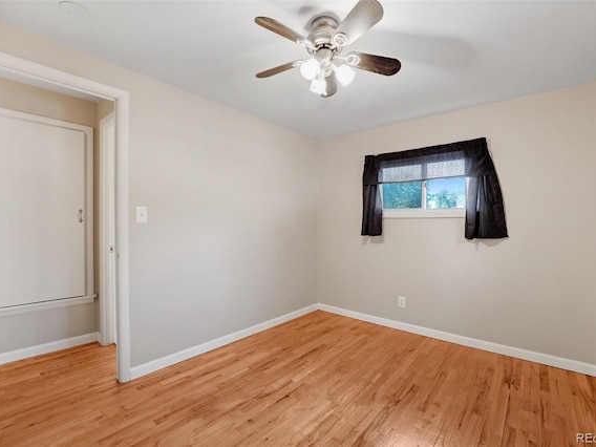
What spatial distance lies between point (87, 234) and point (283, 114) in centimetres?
234

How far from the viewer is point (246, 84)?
2.44m

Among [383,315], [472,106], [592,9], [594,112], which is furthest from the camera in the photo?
[383,315]

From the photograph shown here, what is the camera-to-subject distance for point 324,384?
2.15 meters

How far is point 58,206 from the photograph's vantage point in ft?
9.13

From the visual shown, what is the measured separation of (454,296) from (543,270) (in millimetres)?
770

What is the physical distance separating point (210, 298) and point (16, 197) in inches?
73.2

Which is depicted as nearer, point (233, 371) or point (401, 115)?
point (233, 371)

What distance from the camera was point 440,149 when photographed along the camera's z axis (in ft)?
9.54

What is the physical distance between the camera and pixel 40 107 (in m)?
2.71

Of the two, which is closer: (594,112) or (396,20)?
(396,20)

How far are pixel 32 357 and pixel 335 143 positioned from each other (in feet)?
12.5

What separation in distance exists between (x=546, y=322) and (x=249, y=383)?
2.53m

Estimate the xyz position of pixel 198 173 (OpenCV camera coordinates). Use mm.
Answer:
(-909, -460, 2691)

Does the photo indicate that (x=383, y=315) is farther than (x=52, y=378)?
Yes

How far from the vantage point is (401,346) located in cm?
278

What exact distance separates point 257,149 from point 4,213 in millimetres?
2265

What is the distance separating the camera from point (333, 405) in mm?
1905

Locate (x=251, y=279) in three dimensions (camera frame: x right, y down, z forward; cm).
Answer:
(-50, 61, 316)

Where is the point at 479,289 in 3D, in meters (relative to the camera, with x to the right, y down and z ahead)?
(1.75, 0.63, 2.72)

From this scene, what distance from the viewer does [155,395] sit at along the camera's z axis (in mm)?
2045

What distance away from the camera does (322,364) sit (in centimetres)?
246

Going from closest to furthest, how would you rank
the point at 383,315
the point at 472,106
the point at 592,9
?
the point at 592,9, the point at 472,106, the point at 383,315
